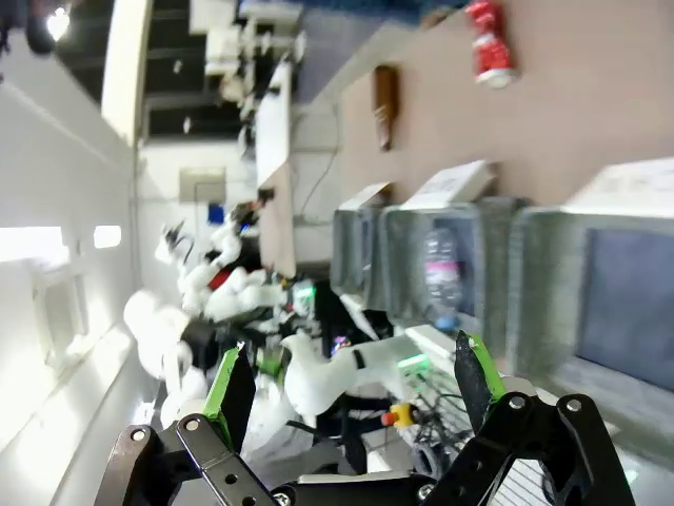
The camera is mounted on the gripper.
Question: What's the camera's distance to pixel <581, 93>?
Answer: 33.9 cm

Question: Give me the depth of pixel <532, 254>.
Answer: 37.4 cm

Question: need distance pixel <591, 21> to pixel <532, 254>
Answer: 27.8 cm

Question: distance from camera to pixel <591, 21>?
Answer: 28.5 cm

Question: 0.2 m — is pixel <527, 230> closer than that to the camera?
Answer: no

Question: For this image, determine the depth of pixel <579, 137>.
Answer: 36.2 cm

